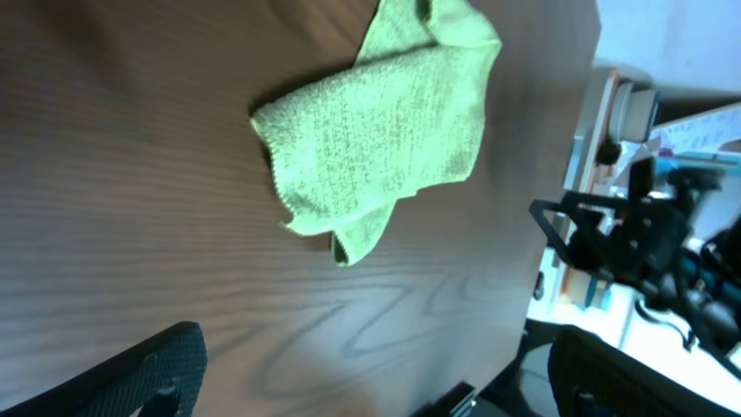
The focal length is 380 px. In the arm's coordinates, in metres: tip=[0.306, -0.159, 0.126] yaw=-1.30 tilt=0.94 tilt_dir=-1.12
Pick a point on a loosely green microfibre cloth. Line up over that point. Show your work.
Loosely green microfibre cloth: at (372, 133)
Where the gripper would land: (135, 225)
Error right in the picture ≈ 0.155 m
Error up in the picture ≈ 0.030 m
Picture right, in the arm's axes = (cos(yaw), sin(yaw)) = (cos(-1.30), sin(-1.30)) = (0.267, -0.964)
Picture up, in the arm's axes = (-sin(yaw), cos(yaw)) = (0.964, 0.267)
Move = error right * picture right + error up * picture up = 0.155 * (0.267, -0.964) + 0.030 * (0.964, 0.267) = (0.070, -0.141) m
New position = tip + move = (0.306, -0.159) + (0.070, -0.141) = (0.376, -0.300) m
Distance to move = sqrt(0.070^2 + (-0.141)^2) = 0.157 m
Already lined up (within 0.02 m)? 0.157 >= 0.02, so no
